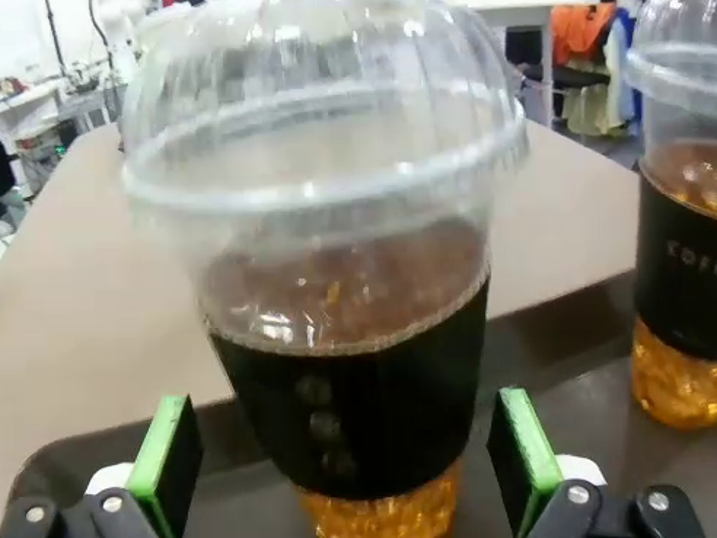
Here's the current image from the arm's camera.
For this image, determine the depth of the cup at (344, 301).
9.7cm
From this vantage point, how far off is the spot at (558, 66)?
277.4cm
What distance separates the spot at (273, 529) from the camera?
19.1cm
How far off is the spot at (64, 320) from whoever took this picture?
34.4cm
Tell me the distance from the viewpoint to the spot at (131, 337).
31.7cm
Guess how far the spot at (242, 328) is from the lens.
10.4cm
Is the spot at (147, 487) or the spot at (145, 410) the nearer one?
the spot at (147, 487)
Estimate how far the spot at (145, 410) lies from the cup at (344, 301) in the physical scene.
21.0cm
